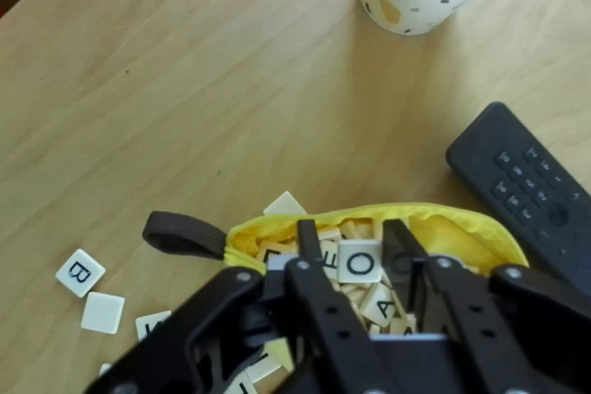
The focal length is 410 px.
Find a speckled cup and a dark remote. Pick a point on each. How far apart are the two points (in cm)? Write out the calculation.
Speckled cup: pixel (412, 11), depth ≈ 21.0 cm
Dark remote: pixel (537, 200), depth ≈ 21.6 cm
Difference across the image ≈ 11.9 cm
Depth difference = 21.6 − 21.0 = 0.6 cm
Total distance = √(difference across the image² + depth difference²) = √(11.9² + 0.6²) = 11.9 cm
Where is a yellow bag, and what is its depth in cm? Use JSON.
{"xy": [468, 227], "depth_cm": 20.9}
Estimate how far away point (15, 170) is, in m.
0.222
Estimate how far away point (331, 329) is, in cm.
9.1
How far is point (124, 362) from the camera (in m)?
0.088
